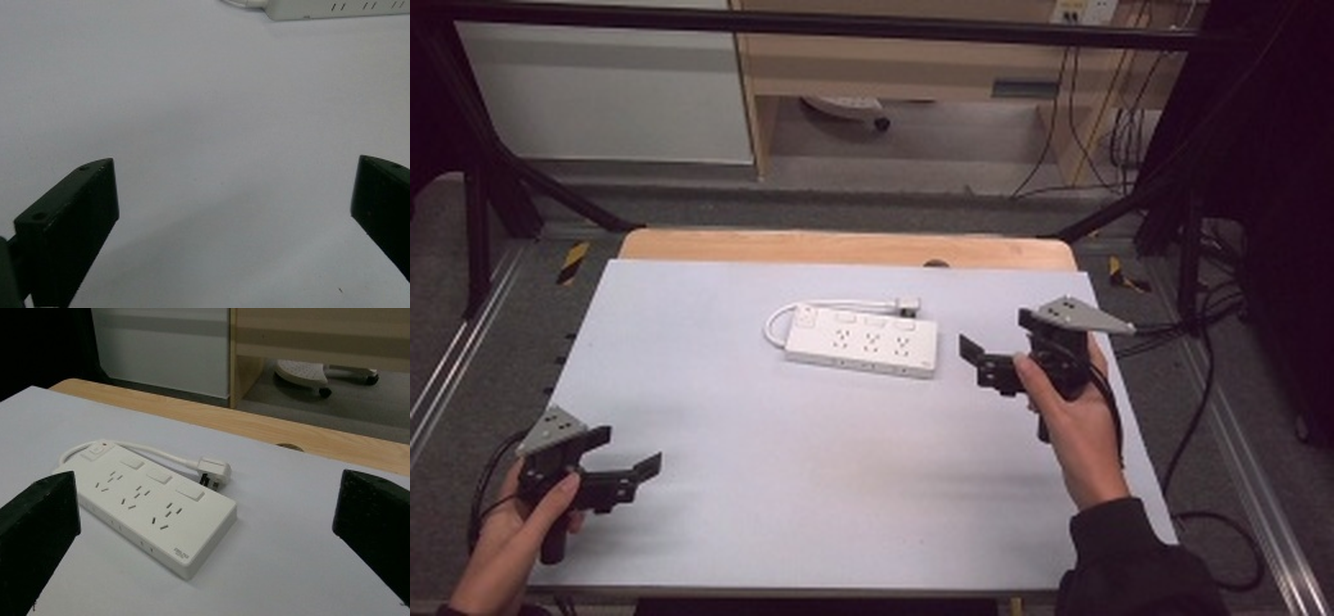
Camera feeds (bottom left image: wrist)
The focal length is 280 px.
**From the viewpoint of this shot, is the plug located at [213, 467] under 70 centimeters away?**
yes

**From the viewpoint of this shot, is the spot at [314, 573] under 40 centimeters away?**
yes

**From the viewpoint of this shot, is the spot at [361, 353] under 300 centimeters away?**
yes

**From the viewpoint of this shot, is the spot at [167, 483] under 60 centimeters away?**
yes

**From the viewpoint of this shot, is the spot at [51, 428] under 71 centimeters away?**
yes

